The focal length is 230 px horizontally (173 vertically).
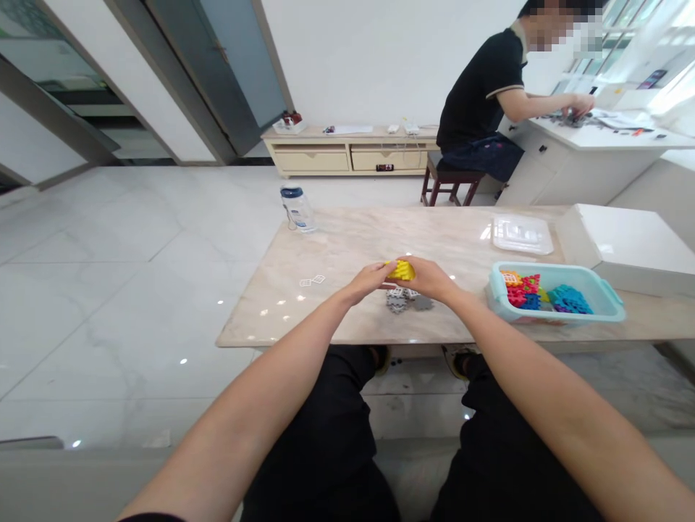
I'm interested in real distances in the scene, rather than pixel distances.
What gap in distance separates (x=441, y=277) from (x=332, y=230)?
537 mm

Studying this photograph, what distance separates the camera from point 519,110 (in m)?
0.74

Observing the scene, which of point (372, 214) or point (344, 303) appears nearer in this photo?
point (344, 303)

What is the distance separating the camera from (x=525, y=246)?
0.69 m

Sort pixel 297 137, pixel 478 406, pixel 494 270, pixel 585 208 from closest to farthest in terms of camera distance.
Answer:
1. pixel 478 406
2. pixel 494 270
3. pixel 585 208
4. pixel 297 137

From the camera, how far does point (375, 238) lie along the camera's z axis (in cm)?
80.2

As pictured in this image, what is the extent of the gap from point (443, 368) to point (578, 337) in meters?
0.53

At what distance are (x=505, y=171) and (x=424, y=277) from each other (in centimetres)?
117.2

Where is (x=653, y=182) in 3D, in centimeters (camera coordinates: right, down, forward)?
(115.1, -39.4, 67.0)

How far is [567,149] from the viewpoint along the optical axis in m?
0.75

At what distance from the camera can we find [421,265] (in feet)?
1.46

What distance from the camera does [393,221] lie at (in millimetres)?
868

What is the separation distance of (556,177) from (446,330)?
0.99 m

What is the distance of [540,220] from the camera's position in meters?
0.77

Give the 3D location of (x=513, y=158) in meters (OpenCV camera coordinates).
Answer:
(0.847, -0.691, 1.027)

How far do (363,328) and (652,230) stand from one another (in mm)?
902

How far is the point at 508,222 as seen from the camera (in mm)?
781

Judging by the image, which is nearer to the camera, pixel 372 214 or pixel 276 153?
pixel 372 214

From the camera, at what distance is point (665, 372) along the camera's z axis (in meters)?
0.70

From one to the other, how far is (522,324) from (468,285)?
0.18m

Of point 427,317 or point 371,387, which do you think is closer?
point 427,317

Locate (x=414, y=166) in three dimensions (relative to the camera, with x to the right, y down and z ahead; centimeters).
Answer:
(56.2, -103.7, 181.1)

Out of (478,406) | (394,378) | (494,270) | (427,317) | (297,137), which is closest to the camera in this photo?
(478,406)
